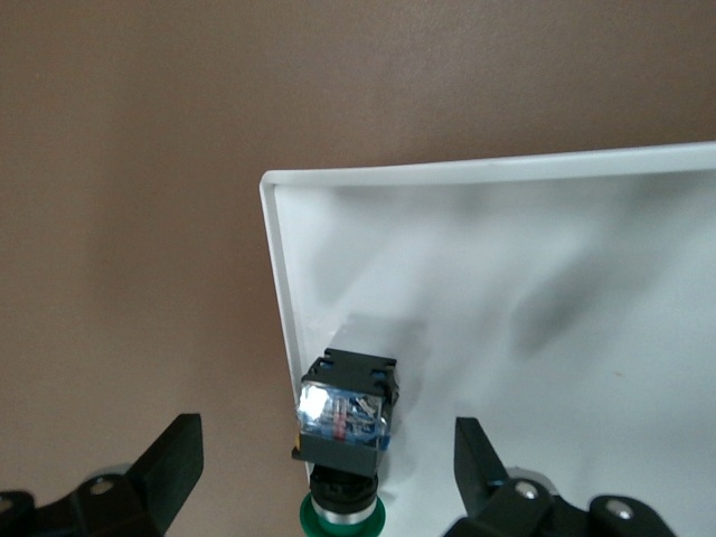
<question>Give the depth of the button at (346,420) relative to the camera.</question>
<answer>around 17.1 cm</answer>
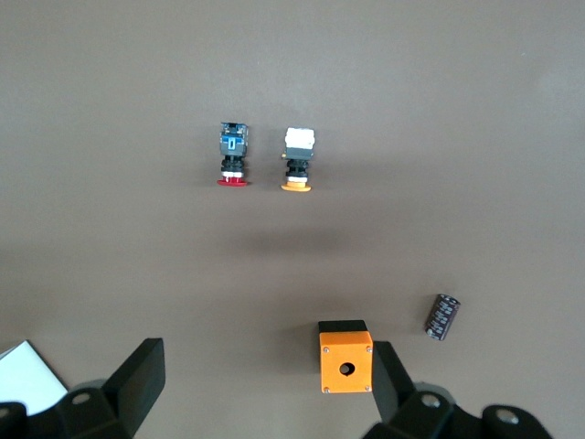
<question>Give the depth of the surface at (40,37) relative to the camera.</question>
<answer>around 43.2 cm</answer>
